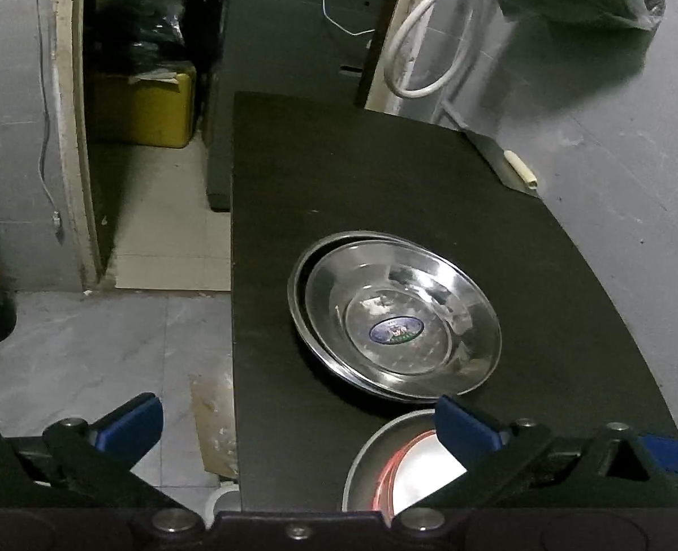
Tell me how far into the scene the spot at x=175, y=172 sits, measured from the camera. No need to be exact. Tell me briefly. Depth: 159cm.
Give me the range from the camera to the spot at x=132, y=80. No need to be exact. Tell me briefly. That's 140cm.
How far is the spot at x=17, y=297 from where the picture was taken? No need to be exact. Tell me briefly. The camera is 101cm from the spot at x=17, y=297.
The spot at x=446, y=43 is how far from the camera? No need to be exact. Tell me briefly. It's 80cm away.
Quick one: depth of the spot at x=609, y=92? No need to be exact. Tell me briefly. 47cm, roughly.
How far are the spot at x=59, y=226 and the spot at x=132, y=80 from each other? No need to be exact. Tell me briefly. About 81cm.
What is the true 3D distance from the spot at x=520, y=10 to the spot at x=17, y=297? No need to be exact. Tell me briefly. Around 143cm.
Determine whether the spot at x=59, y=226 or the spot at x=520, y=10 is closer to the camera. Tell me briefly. That's the spot at x=520, y=10.
